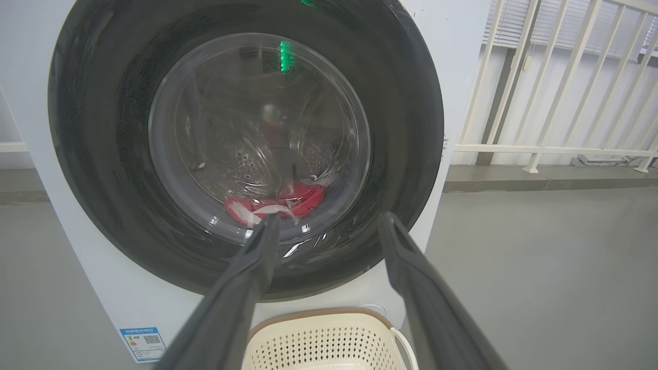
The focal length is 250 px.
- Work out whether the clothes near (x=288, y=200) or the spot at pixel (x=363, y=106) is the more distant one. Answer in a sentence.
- Between the clothes near (x=288, y=200) and the spot at pixel (x=363, y=106), the one lying at greater depth is the clothes near (x=288, y=200).
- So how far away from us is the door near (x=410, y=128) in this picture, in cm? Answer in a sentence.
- The door near (x=410, y=128) lies at roughly 33.0 cm from the camera.
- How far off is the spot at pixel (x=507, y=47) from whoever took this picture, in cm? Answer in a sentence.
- Seen from the camera, the spot at pixel (x=507, y=47) lies at a depth of 136.2 cm.
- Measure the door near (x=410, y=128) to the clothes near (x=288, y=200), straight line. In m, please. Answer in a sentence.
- A straight line from the door near (x=410, y=128) to the clothes near (x=288, y=200) would be 0.258 m long.
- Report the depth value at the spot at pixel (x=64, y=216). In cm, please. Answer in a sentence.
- The camera sees the spot at pixel (x=64, y=216) at a depth of 33.8 cm.
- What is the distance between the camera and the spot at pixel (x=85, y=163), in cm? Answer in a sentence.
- The distance between the lens and the spot at pixel (x=85, y=163) is 28.2 cm.
